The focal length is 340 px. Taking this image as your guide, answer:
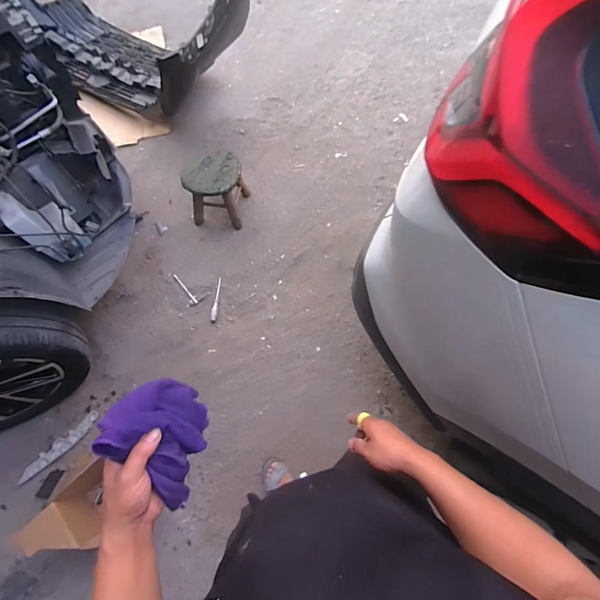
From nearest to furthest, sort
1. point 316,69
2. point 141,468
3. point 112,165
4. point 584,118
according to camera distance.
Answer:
point 584,118 < point 141,468 < point 112,165 < point 316,69

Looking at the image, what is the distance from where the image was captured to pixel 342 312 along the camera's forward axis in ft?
5.064

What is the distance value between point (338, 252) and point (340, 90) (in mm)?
1232

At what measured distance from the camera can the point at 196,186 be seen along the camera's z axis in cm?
156.0

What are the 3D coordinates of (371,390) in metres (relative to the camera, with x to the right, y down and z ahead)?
(0.306, 0.384, 1.443)

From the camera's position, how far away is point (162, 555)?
121.6 centimetres

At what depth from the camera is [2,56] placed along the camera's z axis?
1053 mm

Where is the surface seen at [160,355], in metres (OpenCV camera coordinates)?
(-0.632, 0.253, 1.533)

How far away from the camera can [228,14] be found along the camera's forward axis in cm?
163.6

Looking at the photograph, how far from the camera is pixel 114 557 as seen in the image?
1.214ft

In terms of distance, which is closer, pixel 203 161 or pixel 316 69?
pixel 203 161

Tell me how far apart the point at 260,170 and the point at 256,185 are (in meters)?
0.105

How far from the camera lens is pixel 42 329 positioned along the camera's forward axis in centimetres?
108.5

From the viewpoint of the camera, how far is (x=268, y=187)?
1898 mm

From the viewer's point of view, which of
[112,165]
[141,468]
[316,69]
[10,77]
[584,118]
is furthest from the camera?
[316,69]

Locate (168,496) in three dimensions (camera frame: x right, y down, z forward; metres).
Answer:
(-0.164, 0.245, 0.422)

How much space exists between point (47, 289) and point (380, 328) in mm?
1022

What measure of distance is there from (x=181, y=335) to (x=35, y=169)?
81.5cm

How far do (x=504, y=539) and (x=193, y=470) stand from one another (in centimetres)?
120.1

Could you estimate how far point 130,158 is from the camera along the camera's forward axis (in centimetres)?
202.3

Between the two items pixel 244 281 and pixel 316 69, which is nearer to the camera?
pixel 244 281

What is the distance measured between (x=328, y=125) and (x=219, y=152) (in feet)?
2.711

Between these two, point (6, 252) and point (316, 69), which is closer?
point (6, 252)
